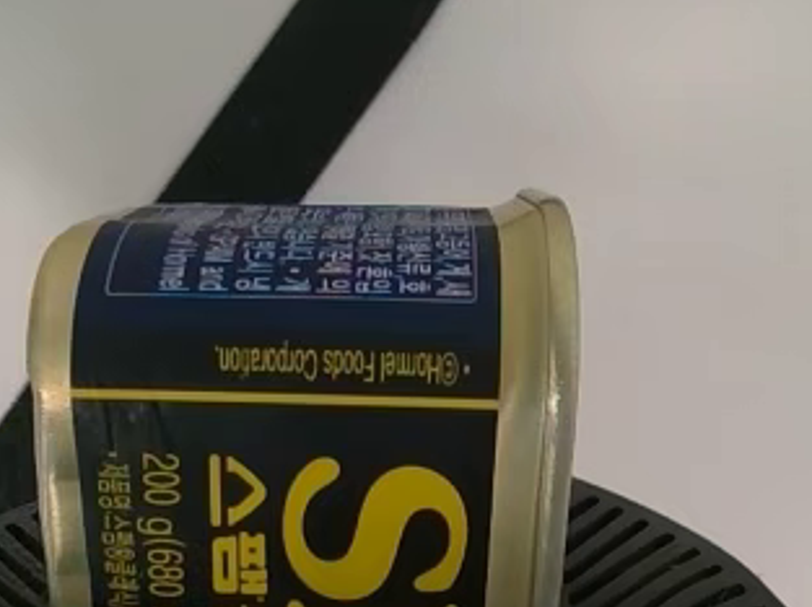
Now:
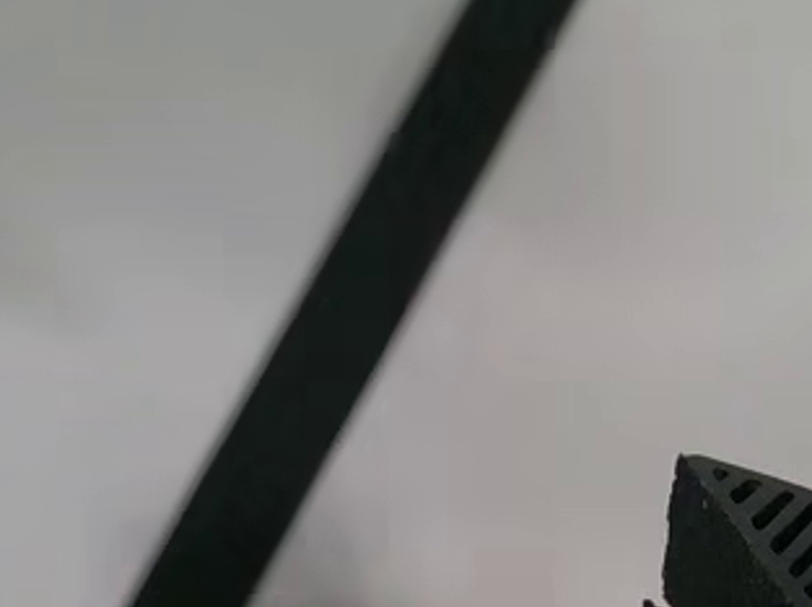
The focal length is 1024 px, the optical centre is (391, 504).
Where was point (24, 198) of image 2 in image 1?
out of view
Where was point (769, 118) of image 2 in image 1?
out of view
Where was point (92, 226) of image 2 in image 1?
out of view
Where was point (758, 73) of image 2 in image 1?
out of view
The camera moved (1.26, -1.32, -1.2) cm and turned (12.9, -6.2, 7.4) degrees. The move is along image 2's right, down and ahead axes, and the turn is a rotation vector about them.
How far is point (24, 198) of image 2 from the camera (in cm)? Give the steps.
In image 1: out of view, so can't triangulate
Depth by eye ≈ 23.0 cm
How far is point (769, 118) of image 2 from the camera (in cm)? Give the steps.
In image 1: out of view, so can't triangulate
Depth by eye ≈ 25.4 cm
